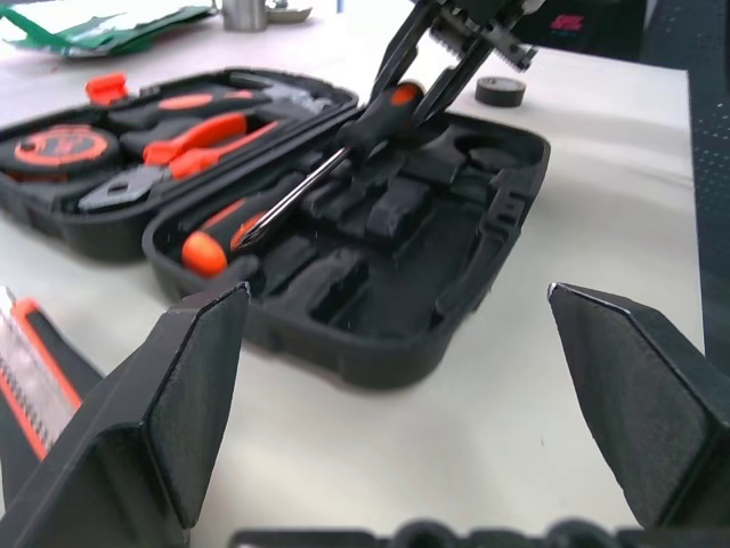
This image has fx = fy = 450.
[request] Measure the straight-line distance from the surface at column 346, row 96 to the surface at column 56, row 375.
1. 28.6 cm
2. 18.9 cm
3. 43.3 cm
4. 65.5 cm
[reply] 1
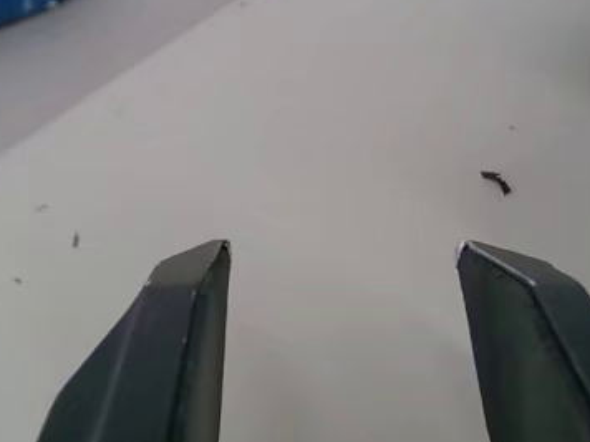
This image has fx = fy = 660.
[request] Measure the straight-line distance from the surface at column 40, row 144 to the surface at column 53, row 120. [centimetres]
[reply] 1.9 cm.
